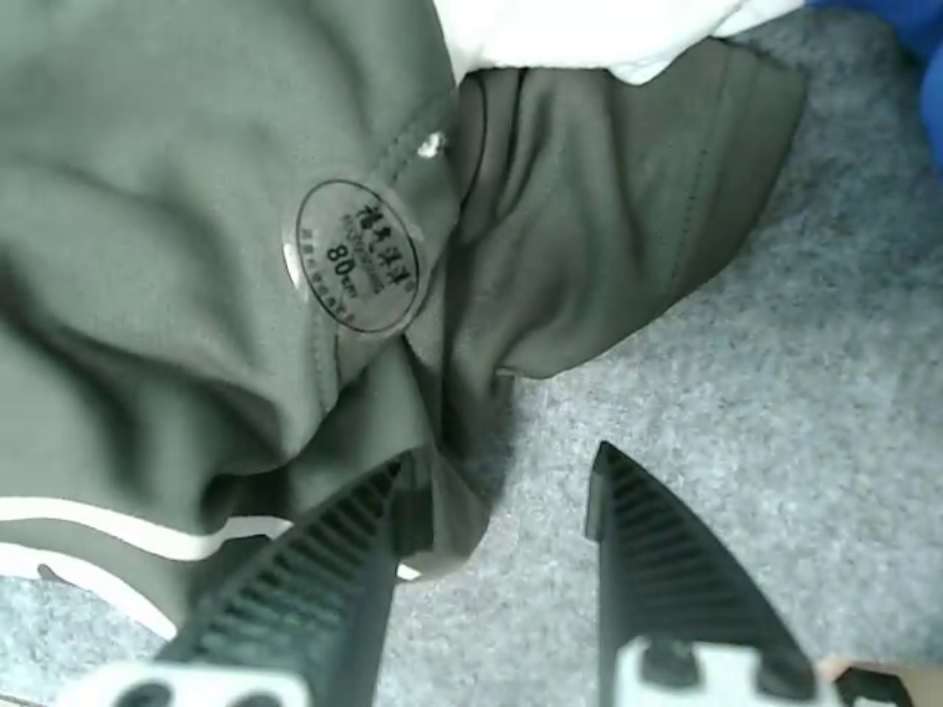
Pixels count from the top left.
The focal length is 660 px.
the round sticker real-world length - 3 cm
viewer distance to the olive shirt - 12 cm
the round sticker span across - 2 cm
